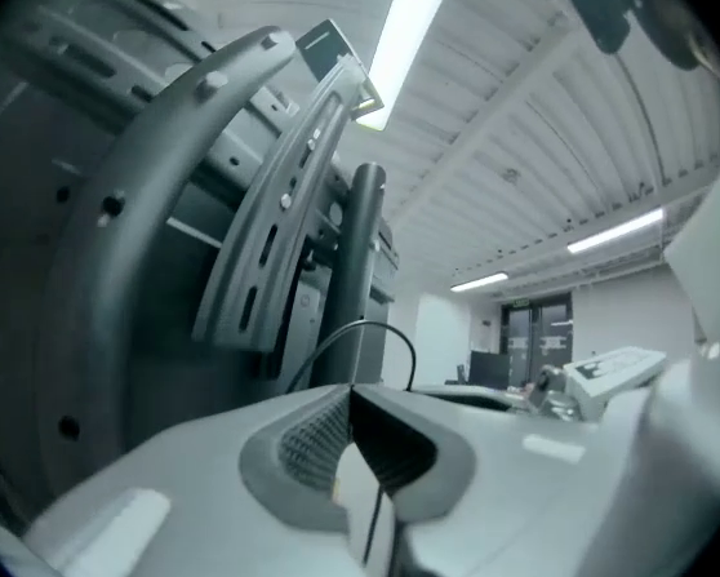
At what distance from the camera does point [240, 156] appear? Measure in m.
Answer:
The depth is 0.130 m.
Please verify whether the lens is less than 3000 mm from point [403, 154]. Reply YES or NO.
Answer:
YES
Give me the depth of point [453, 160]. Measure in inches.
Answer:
Estimated at 55.2 in.
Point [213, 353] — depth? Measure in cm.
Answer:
It's 15.5 cm away.
